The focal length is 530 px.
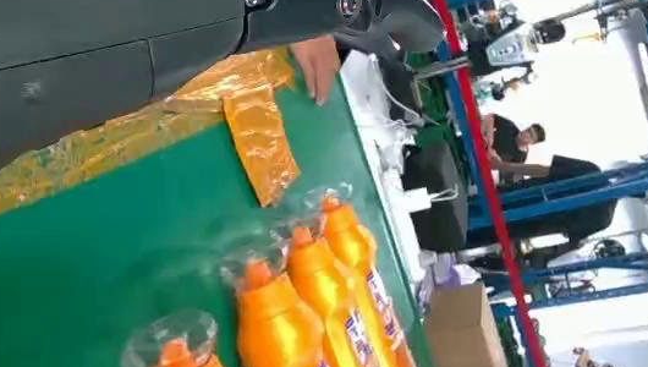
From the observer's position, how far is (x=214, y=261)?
46.1cm

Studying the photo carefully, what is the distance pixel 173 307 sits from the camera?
398mm

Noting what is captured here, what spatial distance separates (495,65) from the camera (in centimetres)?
341.7

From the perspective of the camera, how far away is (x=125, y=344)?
34.4 cm

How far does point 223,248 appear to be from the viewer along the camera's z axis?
1.565 feet

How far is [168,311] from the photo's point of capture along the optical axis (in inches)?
15.42

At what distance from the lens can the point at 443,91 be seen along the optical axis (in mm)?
2511

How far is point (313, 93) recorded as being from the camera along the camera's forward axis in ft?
2.520
